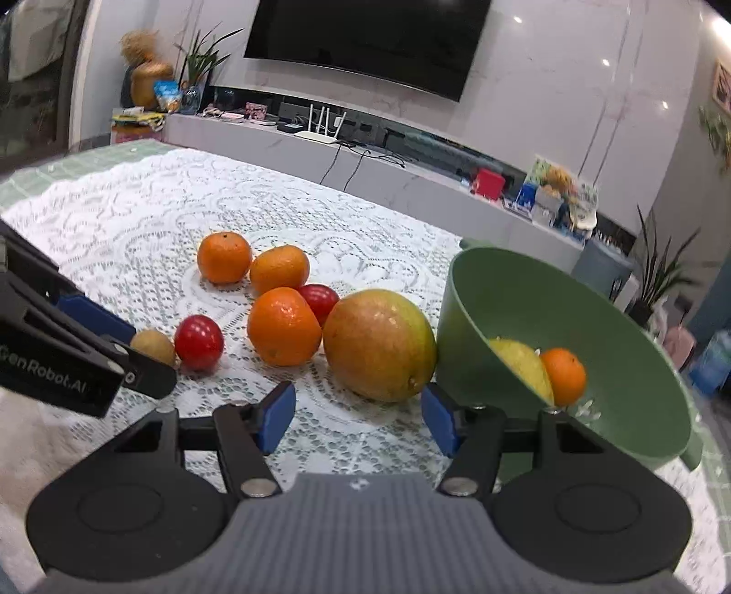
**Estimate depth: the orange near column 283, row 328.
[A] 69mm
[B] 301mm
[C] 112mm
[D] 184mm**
[D]

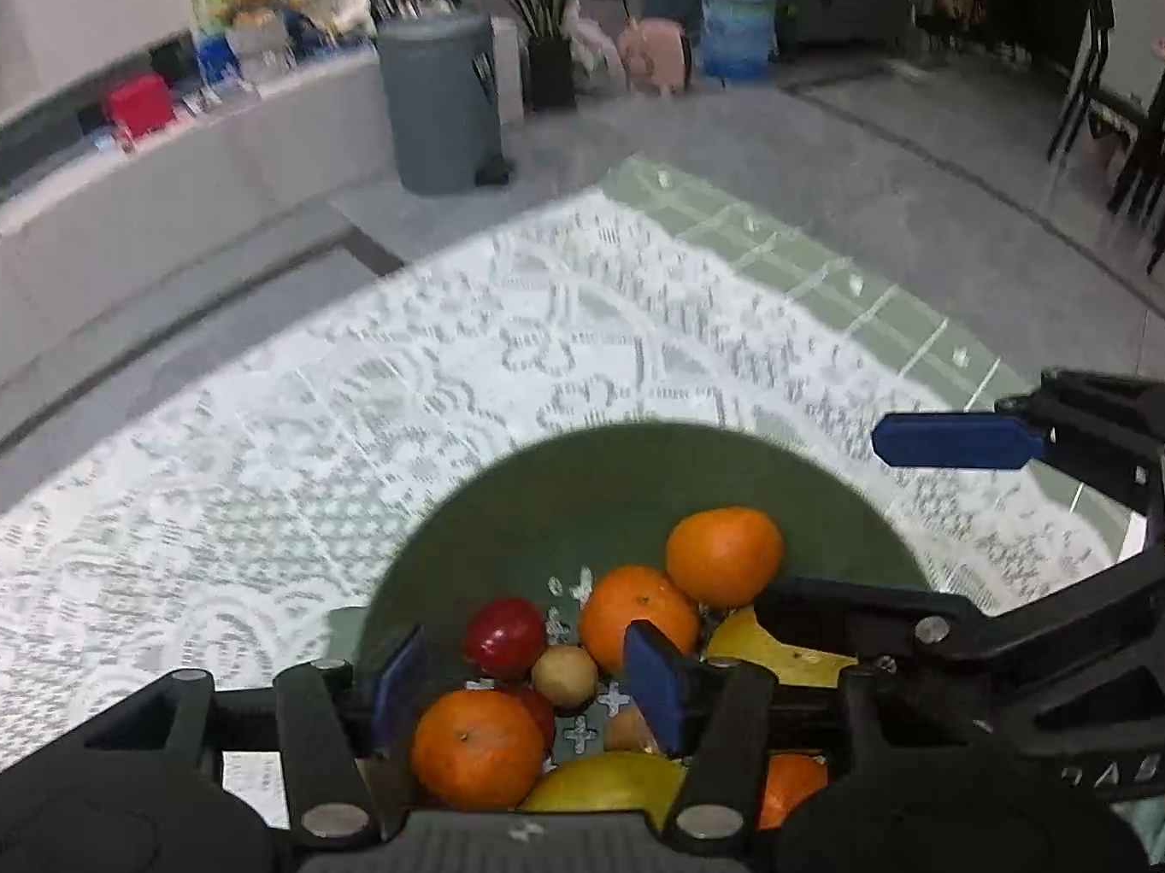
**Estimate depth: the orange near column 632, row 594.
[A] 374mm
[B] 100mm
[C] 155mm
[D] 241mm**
[D]

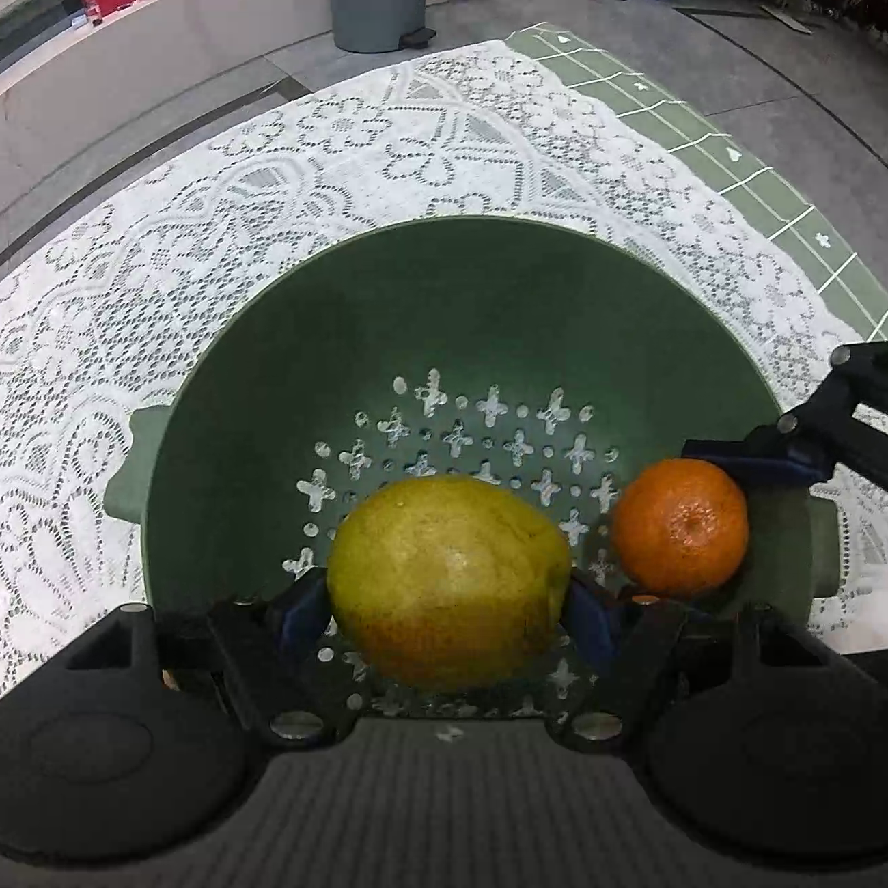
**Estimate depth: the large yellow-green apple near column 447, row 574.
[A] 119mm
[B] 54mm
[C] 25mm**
[A]

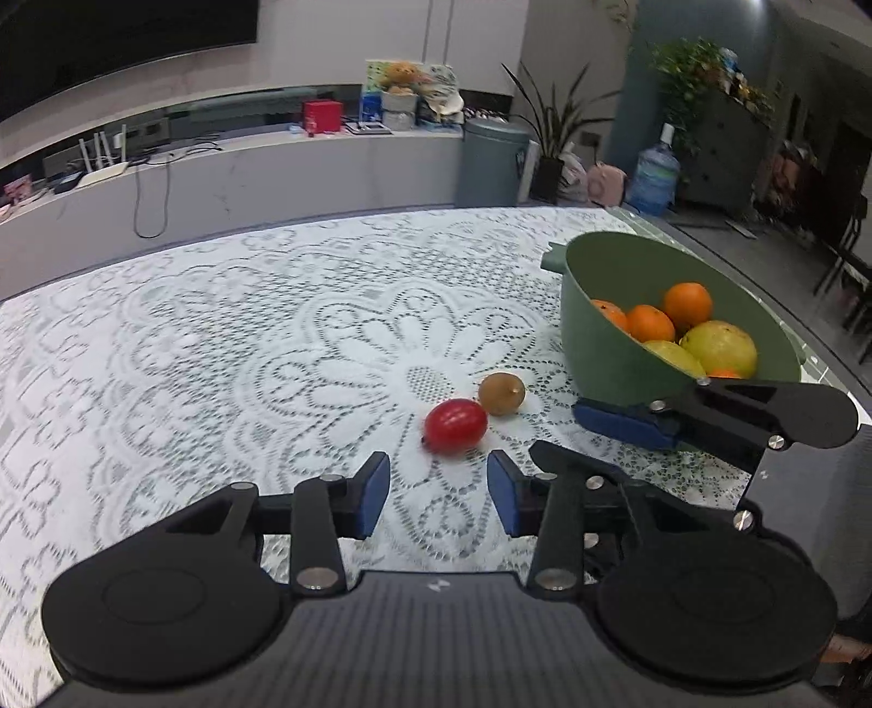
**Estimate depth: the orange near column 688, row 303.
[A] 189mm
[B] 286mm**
[B]

